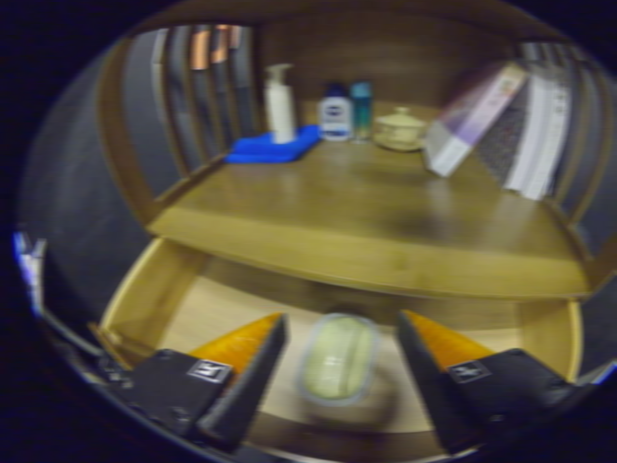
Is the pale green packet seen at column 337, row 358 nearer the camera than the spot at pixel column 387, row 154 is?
Yes.
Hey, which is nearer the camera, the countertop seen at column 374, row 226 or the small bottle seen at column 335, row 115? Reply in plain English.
Pretty sure it's the countertop.
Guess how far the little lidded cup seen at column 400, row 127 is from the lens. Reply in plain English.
Roughly 28.4cm.
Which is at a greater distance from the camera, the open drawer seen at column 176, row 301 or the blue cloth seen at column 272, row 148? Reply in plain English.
Looks like the blue cloth.
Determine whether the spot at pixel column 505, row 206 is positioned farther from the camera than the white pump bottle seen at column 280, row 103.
No.
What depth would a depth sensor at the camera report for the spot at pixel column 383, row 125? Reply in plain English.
The depth is 30.4cm.
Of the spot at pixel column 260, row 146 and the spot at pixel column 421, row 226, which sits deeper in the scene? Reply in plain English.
It would be the spot at pixel column 260, row 146.
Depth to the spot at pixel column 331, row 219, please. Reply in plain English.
Roughly 20.7cm.
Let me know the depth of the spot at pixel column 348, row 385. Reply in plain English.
Around 16.7cm.
